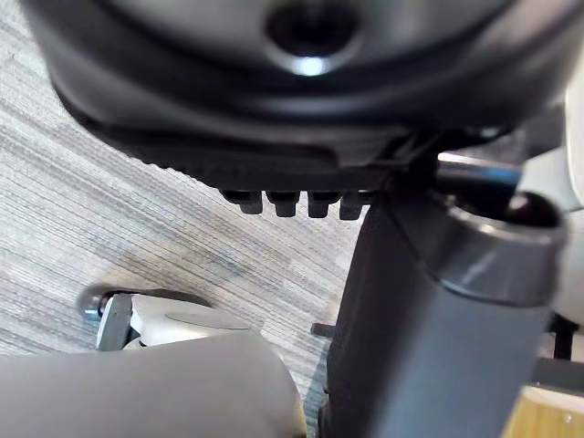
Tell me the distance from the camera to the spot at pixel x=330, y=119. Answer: As far as I can tell, the spot at pixel x=330, y=119 is 4.2 cm from the camera.
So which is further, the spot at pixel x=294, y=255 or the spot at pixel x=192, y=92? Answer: Looking at the spot at pixel x=294, y=255 and the spot at pixel x=192, y=92, the one further back is the spot at pixel x=294, y=255.
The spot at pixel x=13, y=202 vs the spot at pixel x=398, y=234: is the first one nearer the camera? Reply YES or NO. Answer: NO
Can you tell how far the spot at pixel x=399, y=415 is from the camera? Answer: In camera coordinates, the spot at pixel x=399, y=415 has a depth of 4.5 cm.
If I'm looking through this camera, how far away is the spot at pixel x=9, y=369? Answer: The spot at pixel x=9, y=369 has a depth from the camera of 10.0 cm.
